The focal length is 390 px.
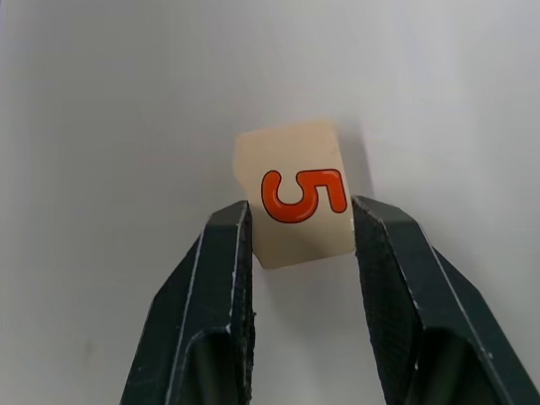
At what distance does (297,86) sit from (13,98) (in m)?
0.086

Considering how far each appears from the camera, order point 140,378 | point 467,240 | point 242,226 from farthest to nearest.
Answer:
1. point 467,240
2. point 242,226
3. point 140,378

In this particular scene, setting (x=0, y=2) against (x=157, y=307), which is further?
(x=0, y=2)

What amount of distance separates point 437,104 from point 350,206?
0.046 m

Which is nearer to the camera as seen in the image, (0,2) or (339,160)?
(339,160)

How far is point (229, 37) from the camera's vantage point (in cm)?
11.8

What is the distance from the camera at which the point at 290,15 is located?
11.9 cm

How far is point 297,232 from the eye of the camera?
0.313 feet

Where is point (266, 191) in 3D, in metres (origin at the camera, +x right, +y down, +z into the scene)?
(-0.001, -0.003, 0.098)

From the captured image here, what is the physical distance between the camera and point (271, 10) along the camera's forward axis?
120 millimetres

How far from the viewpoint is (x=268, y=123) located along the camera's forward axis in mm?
111

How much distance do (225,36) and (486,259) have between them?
99 millimetres

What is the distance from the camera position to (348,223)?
96 millimetres

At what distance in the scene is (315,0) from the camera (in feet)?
0.396

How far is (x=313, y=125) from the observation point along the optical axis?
0.103 m

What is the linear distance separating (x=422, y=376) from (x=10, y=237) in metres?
0.108

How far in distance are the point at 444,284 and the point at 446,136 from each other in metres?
0.062

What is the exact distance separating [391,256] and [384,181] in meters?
0.042

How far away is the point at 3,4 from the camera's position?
12.1 centimetres

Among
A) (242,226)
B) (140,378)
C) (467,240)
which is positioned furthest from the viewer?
(467,240)

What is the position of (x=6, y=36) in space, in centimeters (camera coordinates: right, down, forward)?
(-8.4, -5.3, 11.9)

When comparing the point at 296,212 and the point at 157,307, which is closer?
the point at 157,307

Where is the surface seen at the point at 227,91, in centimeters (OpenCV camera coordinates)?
(-1.2, -3.3, 11.3)
